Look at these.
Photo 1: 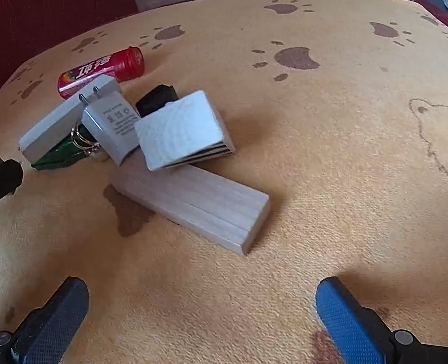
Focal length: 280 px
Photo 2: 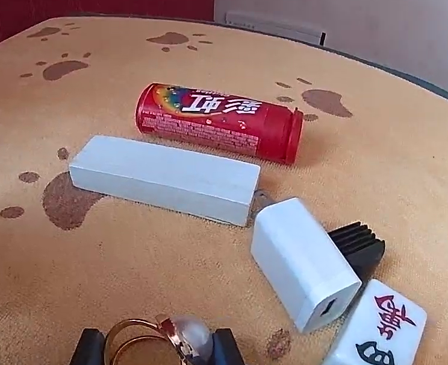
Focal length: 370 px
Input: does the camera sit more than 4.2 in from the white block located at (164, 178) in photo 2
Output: yes
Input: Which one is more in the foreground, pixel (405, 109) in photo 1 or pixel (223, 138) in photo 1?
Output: pixel (223, 138) in photo 1
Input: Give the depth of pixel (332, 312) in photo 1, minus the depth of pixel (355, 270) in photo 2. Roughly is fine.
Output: -2 in
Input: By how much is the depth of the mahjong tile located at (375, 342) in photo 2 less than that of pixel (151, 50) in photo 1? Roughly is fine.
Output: 7 in
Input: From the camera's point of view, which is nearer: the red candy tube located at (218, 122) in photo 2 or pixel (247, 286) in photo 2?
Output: pixel (247, 286) in photo 2
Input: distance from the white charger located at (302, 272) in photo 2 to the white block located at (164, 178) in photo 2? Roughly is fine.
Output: 3 in
